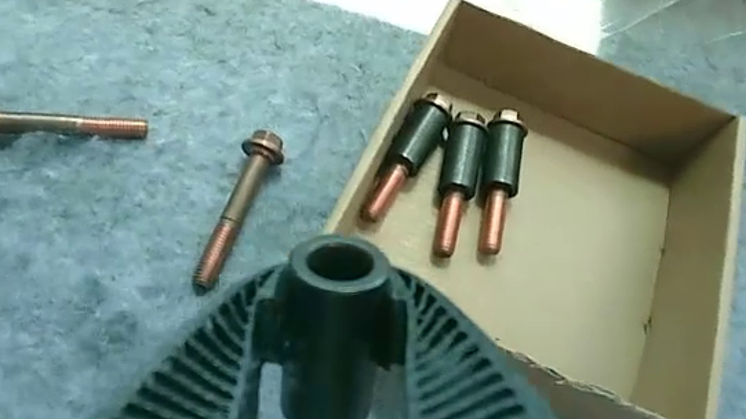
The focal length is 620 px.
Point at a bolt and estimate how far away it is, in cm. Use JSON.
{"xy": [235, 212], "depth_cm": 27.6}
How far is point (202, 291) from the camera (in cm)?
26.5
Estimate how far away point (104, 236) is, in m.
0.269
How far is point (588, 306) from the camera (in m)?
0.287
